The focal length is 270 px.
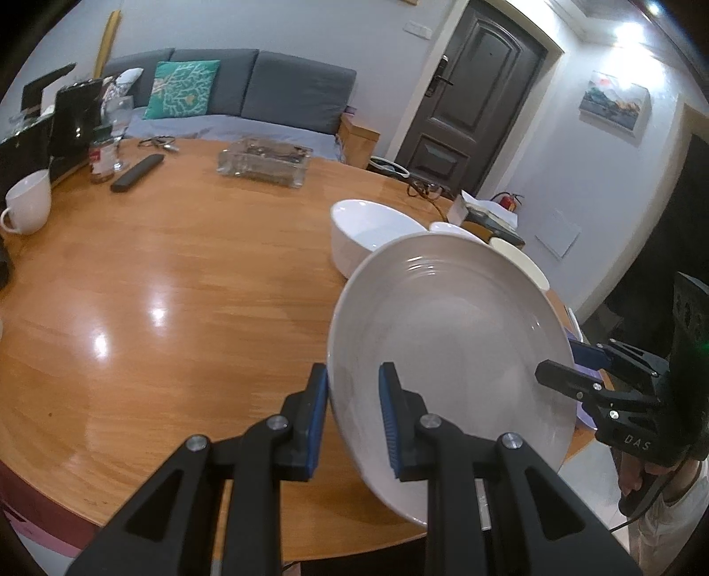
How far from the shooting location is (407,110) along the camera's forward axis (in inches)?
57.41

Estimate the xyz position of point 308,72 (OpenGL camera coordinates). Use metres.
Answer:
(-0.260, 1.293, -1.123)

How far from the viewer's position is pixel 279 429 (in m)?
0.07

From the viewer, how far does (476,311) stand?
19.3 centimetres

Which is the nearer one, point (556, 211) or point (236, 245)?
point (236, 245)

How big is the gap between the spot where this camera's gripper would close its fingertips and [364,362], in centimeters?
1.3

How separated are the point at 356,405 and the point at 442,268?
0.12 metres

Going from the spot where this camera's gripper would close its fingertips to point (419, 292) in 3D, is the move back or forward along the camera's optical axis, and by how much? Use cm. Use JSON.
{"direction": "forward", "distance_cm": 5.2}

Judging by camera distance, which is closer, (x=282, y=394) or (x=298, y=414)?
(x=298, y=414)

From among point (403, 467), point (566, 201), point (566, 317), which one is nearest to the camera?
point (403, 467)

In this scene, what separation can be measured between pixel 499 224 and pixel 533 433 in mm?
453

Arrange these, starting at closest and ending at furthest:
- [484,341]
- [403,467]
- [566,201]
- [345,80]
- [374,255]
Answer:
[403,467]
[374,255]
[484,341]
[345,80]
[566,201]

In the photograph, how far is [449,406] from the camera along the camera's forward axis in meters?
0.15

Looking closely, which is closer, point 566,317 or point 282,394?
point 282,394

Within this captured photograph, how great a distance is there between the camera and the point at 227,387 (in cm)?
15.8

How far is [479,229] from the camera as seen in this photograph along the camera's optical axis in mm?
472

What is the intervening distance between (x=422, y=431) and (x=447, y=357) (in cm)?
10.2

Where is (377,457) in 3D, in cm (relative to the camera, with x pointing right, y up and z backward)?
(1.0, -7.2, -11.0)

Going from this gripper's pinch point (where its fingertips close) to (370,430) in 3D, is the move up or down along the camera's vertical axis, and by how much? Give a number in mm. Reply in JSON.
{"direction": "down", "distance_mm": 27}

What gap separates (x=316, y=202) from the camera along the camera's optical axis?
0.40 metres

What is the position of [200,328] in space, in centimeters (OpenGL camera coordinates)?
(-11.6, -2.1, -18.0)

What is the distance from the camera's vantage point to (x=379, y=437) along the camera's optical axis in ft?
0.39

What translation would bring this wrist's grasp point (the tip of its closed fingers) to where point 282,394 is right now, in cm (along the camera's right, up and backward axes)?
(-4.8, -2.8, -3.9)

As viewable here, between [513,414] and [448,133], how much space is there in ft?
7.29

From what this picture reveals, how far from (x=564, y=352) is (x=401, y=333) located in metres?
0.14

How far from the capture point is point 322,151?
41.84 inches

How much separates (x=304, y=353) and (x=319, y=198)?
0.29m
